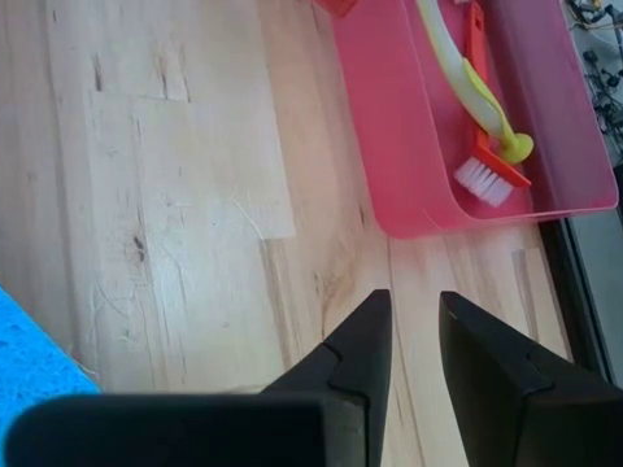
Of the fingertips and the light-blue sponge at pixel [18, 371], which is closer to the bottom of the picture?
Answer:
The light-blue sponge at pixel [18, 371] is closer to the bottom edge than the fingertips.
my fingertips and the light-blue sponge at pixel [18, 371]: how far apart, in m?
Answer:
I'd put it at 0.130 m.
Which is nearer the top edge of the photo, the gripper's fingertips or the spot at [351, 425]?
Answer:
The gripper's fingertips are closer to the top edge than the spot at [351, 425].
